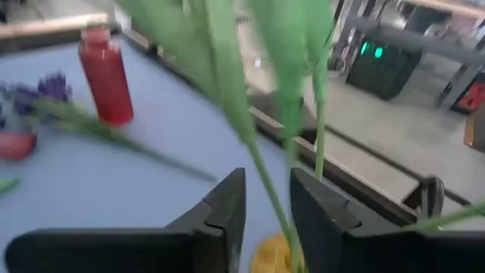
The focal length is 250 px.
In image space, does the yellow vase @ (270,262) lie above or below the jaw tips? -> below
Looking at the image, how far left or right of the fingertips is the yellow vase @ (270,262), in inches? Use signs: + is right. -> 0.3
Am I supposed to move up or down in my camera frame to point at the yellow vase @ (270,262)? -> down
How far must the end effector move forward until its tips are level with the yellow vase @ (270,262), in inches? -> 1.7
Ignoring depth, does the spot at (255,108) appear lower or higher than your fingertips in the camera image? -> higher
